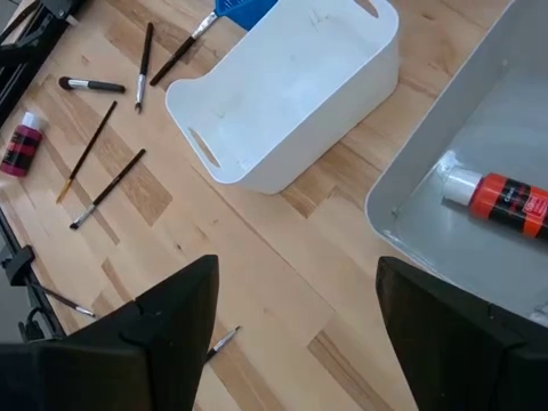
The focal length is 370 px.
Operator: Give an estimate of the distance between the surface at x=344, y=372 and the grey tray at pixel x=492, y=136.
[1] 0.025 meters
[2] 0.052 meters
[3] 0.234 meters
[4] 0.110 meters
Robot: 3
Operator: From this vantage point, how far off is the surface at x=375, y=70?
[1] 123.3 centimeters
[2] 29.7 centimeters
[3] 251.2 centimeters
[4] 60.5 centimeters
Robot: 2
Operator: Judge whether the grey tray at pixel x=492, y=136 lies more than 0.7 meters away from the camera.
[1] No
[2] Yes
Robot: 1
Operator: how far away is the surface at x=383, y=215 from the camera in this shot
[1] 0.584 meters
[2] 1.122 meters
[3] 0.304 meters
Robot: 3
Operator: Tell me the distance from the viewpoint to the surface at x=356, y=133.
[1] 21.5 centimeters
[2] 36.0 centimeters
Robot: 2
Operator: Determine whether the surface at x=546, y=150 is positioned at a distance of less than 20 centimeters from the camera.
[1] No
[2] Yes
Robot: 1
